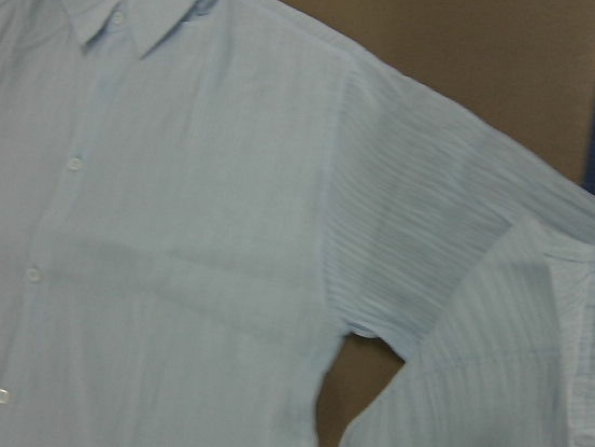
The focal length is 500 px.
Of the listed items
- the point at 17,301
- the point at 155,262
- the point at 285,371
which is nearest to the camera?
the point at 285,371

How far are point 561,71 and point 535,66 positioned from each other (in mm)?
17

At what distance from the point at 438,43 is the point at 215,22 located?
19.7 cm

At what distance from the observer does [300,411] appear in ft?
1.115

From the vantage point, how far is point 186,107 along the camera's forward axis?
436 mm

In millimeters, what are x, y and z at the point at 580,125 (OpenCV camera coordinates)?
(187, -65, 324)

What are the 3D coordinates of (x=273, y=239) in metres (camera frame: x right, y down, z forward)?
(-0.018, 0.012, 0.377)

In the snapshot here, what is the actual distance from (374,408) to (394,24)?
29.1 cm

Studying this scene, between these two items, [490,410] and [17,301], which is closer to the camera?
[490,410]

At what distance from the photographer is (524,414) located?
23.7cm

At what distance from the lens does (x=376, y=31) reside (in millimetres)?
389

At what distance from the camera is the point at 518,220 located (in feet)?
1.035

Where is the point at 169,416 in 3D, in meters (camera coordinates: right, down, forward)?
(-0.097, 0.146, 0.379)

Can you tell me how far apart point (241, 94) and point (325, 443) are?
278 millimetres

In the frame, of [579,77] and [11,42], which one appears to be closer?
[579,77]

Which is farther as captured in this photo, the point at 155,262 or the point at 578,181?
the point at 155,262

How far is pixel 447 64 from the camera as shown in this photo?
36.4 cm

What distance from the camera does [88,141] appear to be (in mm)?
466

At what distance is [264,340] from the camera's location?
1.196ft

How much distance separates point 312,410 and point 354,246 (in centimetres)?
11.8

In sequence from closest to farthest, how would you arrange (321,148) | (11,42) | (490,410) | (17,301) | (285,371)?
1. (490,410)
2. (285,371)
3. (321,148)
4. (17,301)
5. (11,42)

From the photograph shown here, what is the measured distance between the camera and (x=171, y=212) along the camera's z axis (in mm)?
418

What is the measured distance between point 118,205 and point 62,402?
0.557ft
